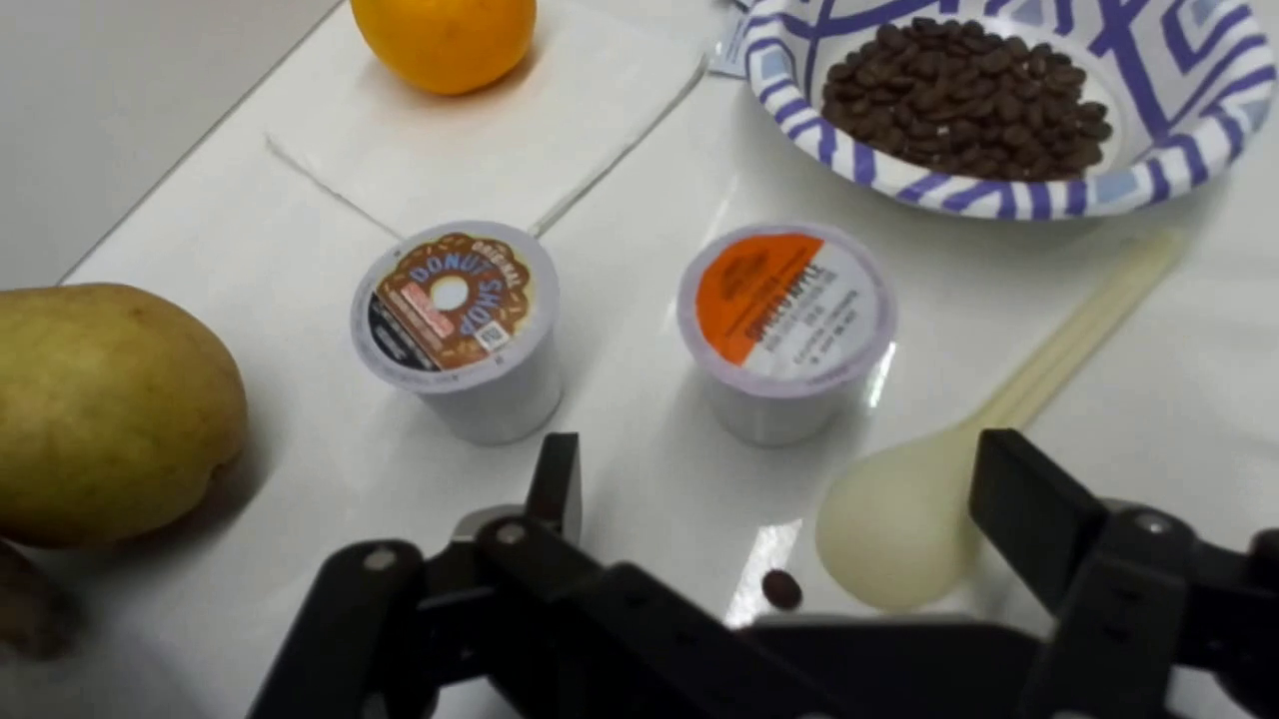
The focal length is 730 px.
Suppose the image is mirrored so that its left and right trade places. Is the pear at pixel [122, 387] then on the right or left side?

Right.

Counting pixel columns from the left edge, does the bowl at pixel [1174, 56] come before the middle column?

No.

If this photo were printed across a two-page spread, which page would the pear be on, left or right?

Left.

